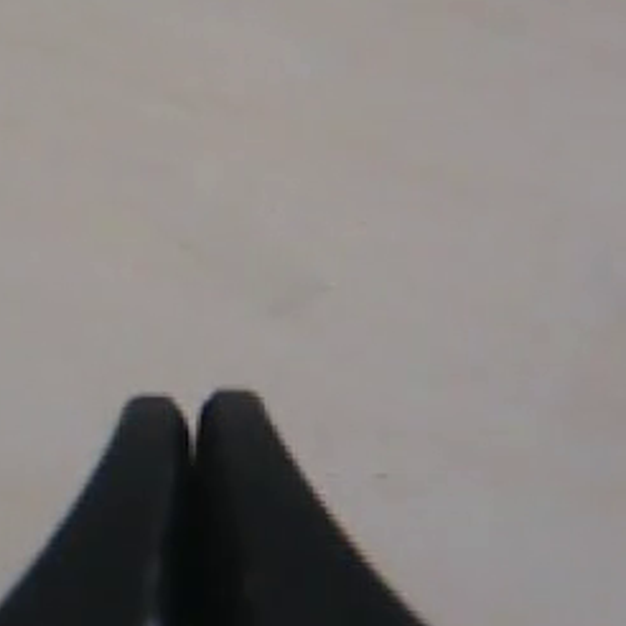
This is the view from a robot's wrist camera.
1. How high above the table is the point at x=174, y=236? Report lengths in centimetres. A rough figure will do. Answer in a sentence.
It's 0 centimeters up.
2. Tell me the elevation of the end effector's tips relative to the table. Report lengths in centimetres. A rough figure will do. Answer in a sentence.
The drop is 17 centimeters.
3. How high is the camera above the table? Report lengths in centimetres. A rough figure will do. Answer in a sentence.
The camera is at 26 centimeters.
